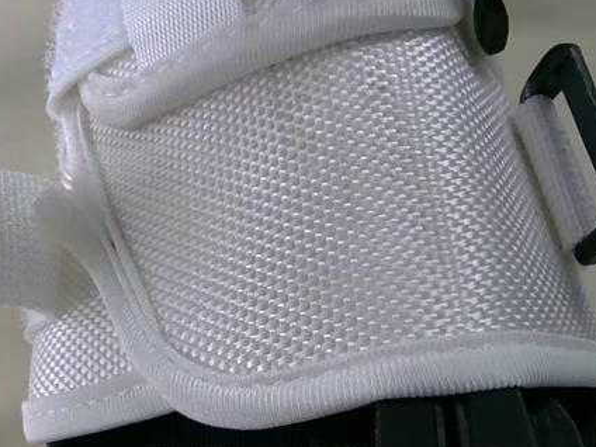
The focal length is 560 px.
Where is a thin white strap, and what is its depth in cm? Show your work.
Pixel: (536, 121)
Opposite edges: (528, 99), (583, 237)
Apparent size = √((583 - 528)² + (237 - 99)²) = 149 px
Physical size ≈ 2.7 cm
Depth = focal length × physical size / apparent size = 560 × 2.7 / 149 = 10.1 cm
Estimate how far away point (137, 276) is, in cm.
9.1
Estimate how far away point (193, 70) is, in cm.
9.2
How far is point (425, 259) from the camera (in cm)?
7.4
